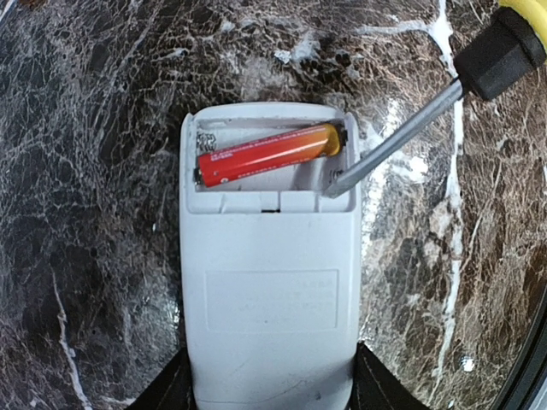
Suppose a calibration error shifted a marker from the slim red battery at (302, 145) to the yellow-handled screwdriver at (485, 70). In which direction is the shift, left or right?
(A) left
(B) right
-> B
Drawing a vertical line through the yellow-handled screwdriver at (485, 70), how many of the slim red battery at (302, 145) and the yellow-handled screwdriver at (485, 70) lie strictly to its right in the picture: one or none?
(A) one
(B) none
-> B
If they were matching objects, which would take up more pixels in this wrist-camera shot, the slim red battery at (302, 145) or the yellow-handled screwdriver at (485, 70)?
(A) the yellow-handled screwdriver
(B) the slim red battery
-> A
